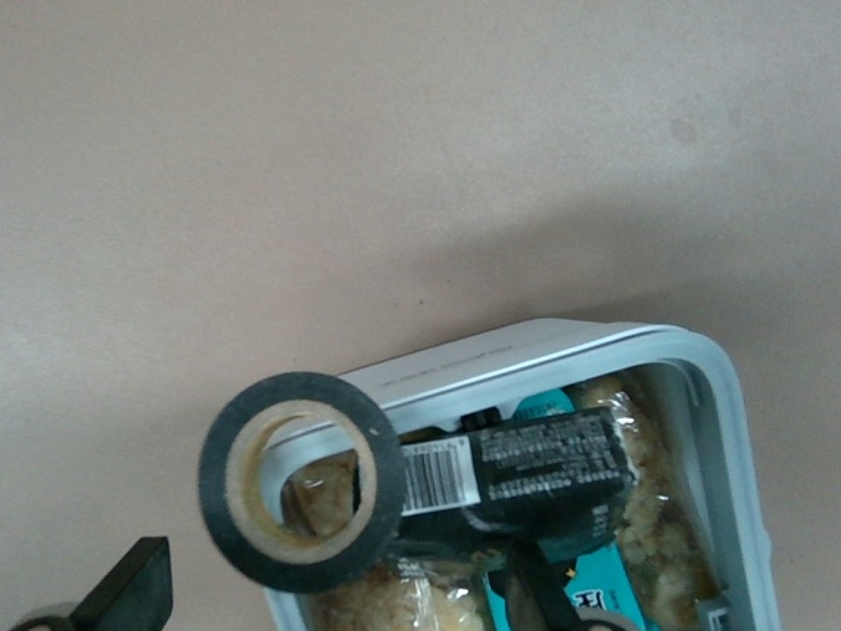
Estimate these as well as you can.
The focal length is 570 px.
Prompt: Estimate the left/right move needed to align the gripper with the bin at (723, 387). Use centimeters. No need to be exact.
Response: 11 cm to the right

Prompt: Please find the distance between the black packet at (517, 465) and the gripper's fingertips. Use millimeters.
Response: 60 mm

